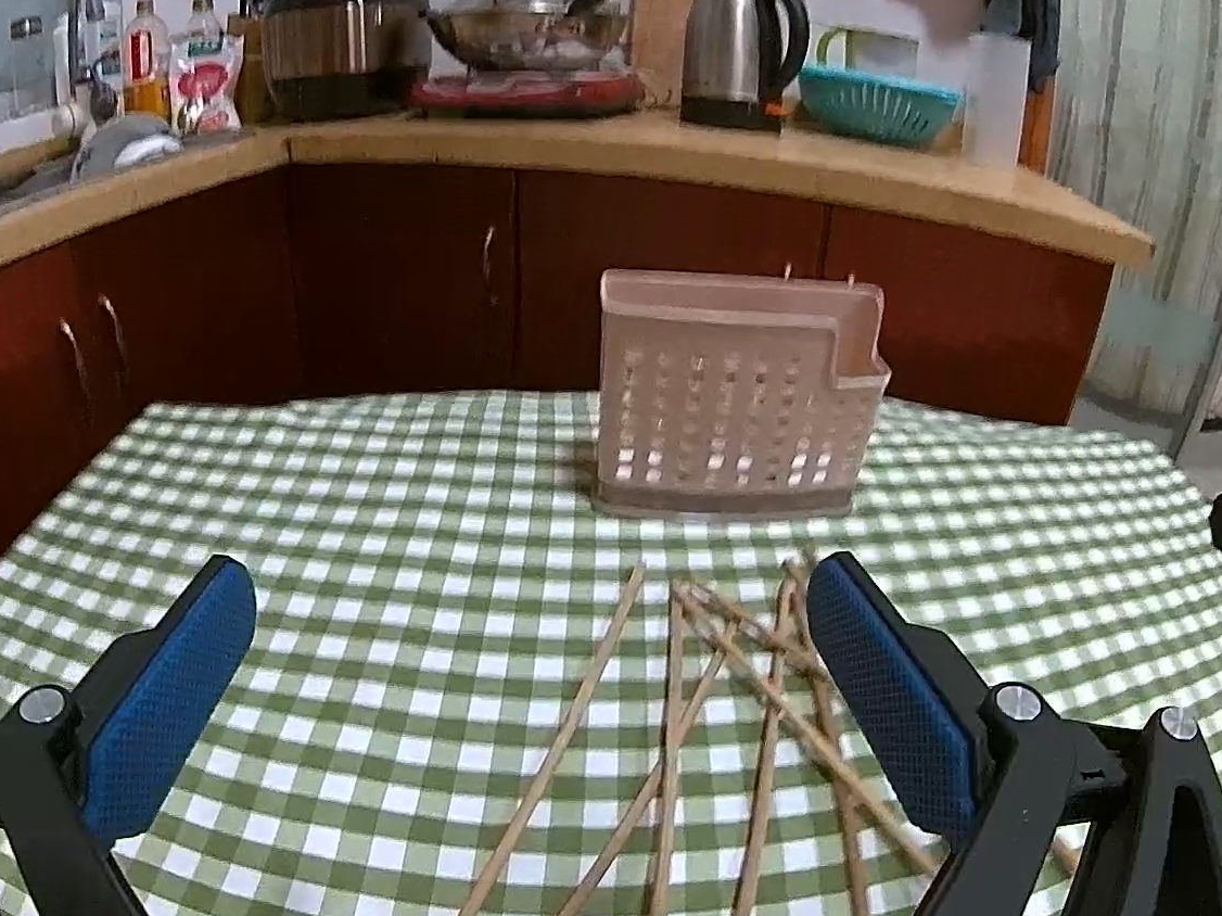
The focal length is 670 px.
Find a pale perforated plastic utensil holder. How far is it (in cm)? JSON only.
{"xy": [740, 392], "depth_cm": 38.0}
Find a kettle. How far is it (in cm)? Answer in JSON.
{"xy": [740, 73], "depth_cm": 80.9}
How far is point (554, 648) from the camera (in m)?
0.33
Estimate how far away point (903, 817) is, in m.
0.22
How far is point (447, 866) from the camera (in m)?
0.22
